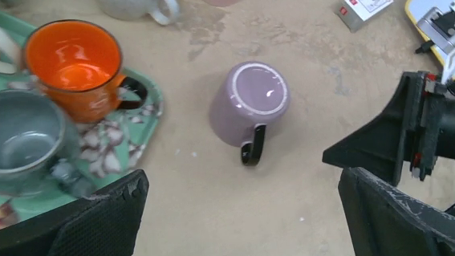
(1) If I poke the grey mug seen at (x=17, y=140) on its right side, will it slide toward the centre of the photo?
Solution: no
(2) To retreat from the orange mug seen at (x=73, y=54), should a gripper at the image's centre head right or left in the picture?
Solution: right
(3) Which side should I shove the orange mug seen at (x=73, y=54) from, left or right, so it slides out of the frame across the more distant side edge?
Solution: left
(4) Which side should I shove the grey mug seen at (x=17, y=140) from, right or left, so it slides out of the frame across the closer side edge?
Solution: right
